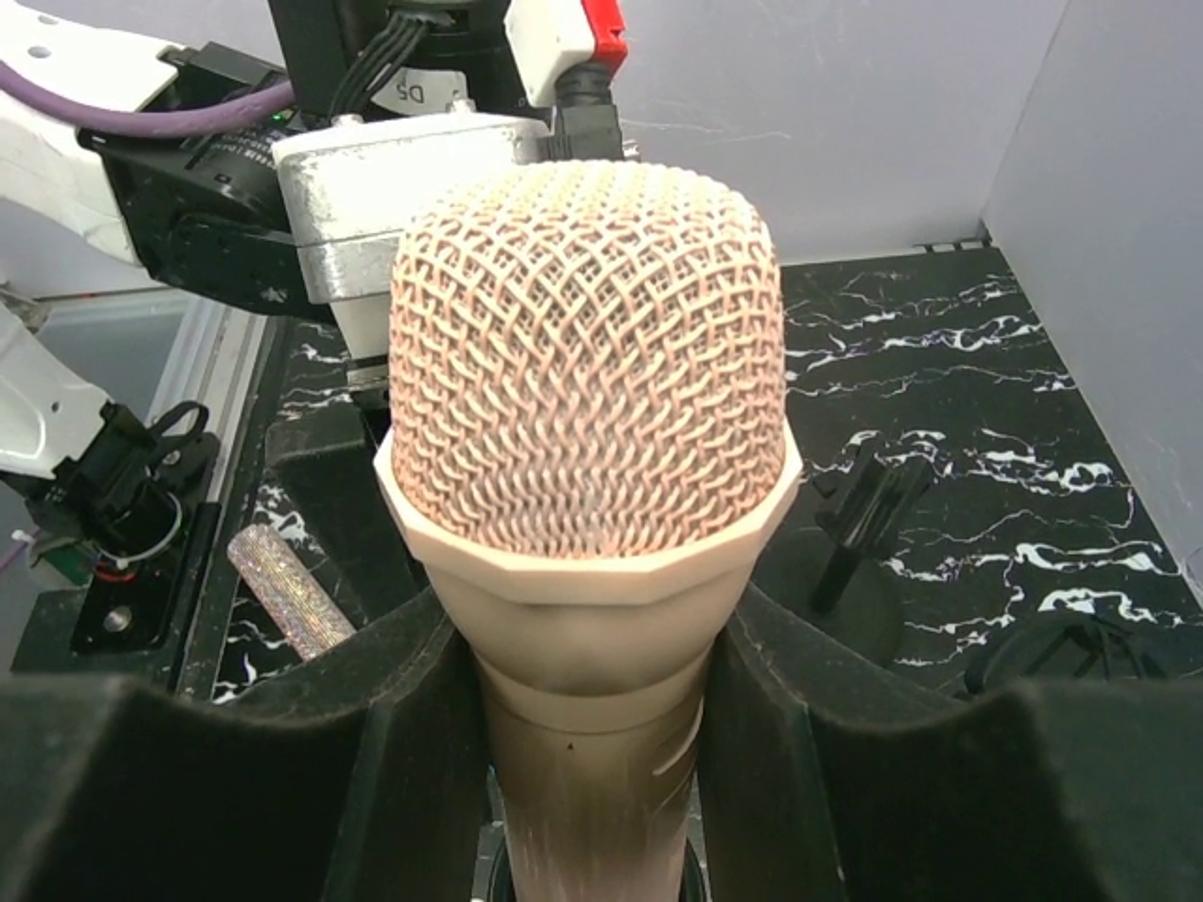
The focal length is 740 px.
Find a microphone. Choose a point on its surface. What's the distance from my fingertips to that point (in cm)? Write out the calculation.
Where the fingertips would meet: pixel (595, 556), depth ≈ 14.9 cm
Microphone: pixel (591, 465), depth ≈ 7.2 cm
Ahead = object depth - fingertip depth = 7.2 - 14.9 = -7.7 cm
Right of the fingertips ≈ 0.0 cm
Down from the fingertips ≈ -1.9 cm
Distance = sqrt(ahead^2 + right^2 + down^2) = sqrt((-7.7)^2 + 0.0^2 + (-1.9)^2) = 7.9 cm
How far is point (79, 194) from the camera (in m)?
0.238
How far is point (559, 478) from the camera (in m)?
0.073
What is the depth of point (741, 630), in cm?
9.5
